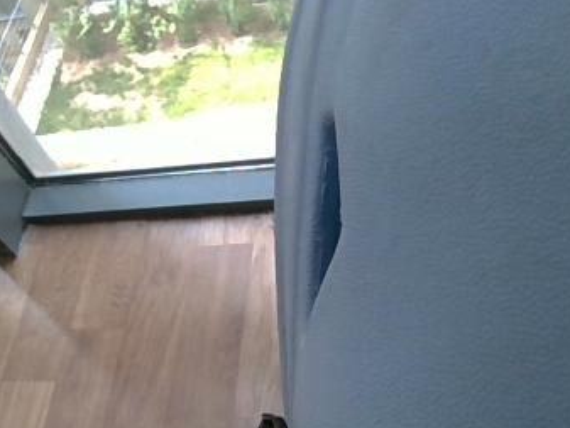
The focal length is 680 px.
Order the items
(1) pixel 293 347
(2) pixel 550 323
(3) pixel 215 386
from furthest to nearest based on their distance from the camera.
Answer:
(3) pixel 215 386 > (1) pixel 293 347 > (2) pixel 550 323

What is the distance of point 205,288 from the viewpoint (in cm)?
97.7

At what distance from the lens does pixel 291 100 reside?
0.11 meters

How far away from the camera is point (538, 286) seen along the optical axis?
0.06 meters

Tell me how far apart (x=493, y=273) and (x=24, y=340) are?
1.03 metres

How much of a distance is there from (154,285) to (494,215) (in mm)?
962

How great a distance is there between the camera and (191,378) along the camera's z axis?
2.904ft

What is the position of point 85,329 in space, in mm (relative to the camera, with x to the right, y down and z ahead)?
(-297, 171, 976)

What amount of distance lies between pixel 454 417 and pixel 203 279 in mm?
937

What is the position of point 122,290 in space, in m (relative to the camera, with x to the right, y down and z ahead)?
(-0.247, 0.115, 1.007)

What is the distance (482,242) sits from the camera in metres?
0.07

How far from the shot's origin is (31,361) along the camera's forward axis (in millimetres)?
958

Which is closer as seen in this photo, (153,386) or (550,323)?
(550,323)

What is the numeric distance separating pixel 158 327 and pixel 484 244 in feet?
3.01

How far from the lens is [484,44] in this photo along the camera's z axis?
75mm

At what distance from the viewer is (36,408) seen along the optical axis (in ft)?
2.97

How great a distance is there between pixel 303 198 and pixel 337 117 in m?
0.01

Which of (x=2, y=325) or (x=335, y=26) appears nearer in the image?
(x=335, y=26)

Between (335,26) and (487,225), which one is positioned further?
(335,26)

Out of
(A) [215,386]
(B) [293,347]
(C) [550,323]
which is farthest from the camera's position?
(A) [215,386]

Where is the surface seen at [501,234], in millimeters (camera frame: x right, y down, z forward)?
(21, 2, 67)

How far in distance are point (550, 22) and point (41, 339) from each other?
1011 millimetres

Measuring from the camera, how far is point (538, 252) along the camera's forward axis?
65mm
